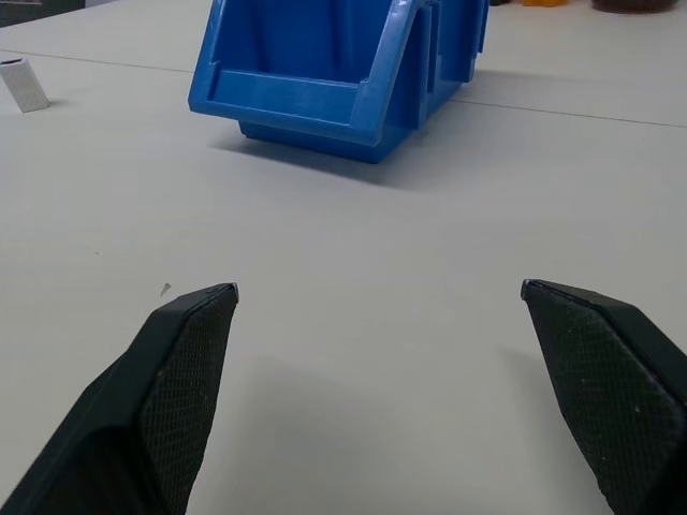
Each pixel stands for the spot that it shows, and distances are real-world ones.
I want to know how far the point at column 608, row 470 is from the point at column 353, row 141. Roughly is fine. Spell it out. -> sixteen centimetres
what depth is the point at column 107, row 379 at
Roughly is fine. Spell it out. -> six centimetres
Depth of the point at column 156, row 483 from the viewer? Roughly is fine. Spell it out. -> six centimetres
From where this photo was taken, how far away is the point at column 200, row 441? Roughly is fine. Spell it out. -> eight centimetres
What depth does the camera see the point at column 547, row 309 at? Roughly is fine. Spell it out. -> nine centimetres
